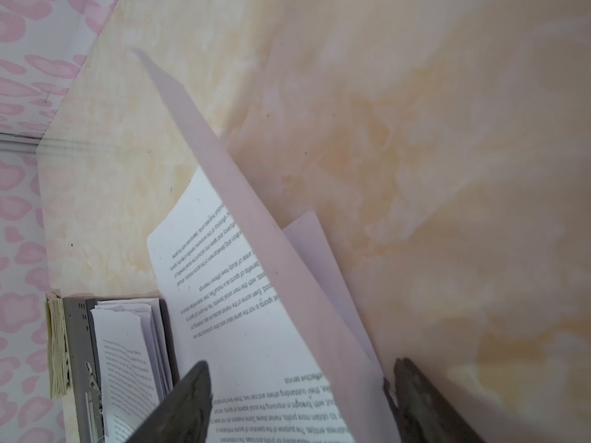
How far apart, point to point, are the point at (x=276, y=110) and the point at (x=568, y=84)? Measure in millimeters. Leave out the unit.

101

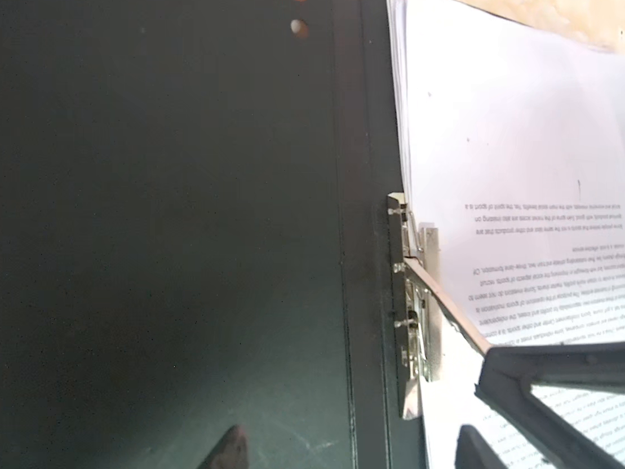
How far apart, point to point, are the point at (x=318, y=282) and the point at (x=298, y=265)? Measure in millimeters. Leave out the unit.

11

